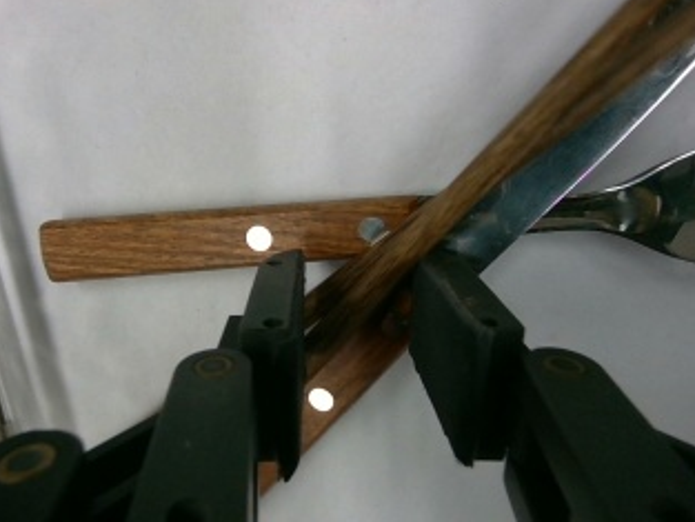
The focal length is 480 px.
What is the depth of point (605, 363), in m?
0.115
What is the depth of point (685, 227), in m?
0.095
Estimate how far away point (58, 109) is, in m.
0.127
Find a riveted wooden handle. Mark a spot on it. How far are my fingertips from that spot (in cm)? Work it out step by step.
Where the fingertips would meet: at (360, 287), depth ≈ 11.4 cm
Riveted wooden handle: at (114, 247), depth ≈ 12.3 cm
Ahead = object depth - fingertip depth = 12.3 - 11.4 = 0.9 cm
Right of the fingertips ≈ -6.2 cm
Down from the fingertips ≈ -1.0 cm
Straight-line distance = sqrt(ahead^2 + right^2 + down^2) = sqrt(0.9^2 + (-6.2)^2 + (-1.0)^2) = 6.3 cm
